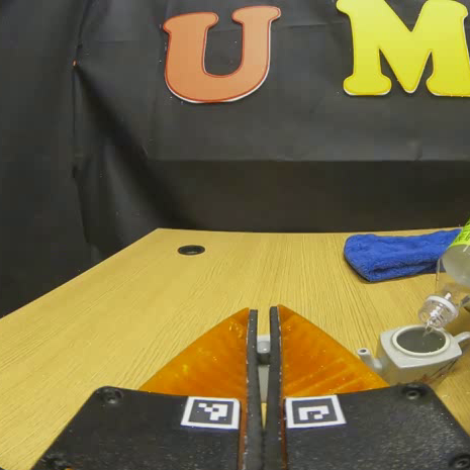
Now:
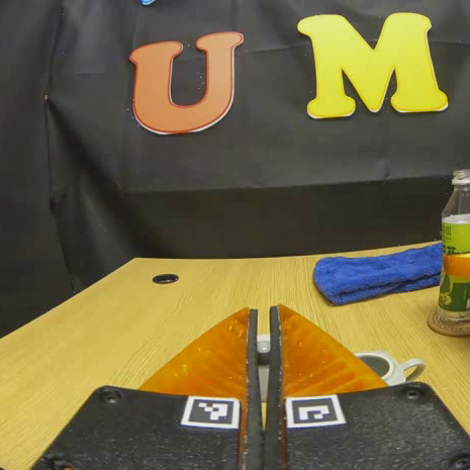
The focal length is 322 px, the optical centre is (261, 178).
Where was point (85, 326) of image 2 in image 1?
[108, 296]
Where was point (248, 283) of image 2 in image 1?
[277, 257]
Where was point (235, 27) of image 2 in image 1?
[271, 2]
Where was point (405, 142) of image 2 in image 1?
[439, 124]
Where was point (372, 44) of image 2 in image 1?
[410, 27]
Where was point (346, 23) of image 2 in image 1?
[384, 4]
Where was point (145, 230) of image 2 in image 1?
[171, 200]
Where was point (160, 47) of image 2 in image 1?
[194, 17]
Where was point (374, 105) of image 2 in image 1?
[410, 86]
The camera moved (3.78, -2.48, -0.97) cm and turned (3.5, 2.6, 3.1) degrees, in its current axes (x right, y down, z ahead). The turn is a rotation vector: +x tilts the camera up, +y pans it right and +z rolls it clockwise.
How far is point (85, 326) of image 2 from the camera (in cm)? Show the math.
In image 1: (108, 296)
Lens distortion: too large to triangulate
Estimated depth ≈ 36.9 cm
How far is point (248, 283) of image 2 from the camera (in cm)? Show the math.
In image 1: (277, 257)
Lens distortion: too large to triangulate
Estimated depth ≈ 57.1 cm
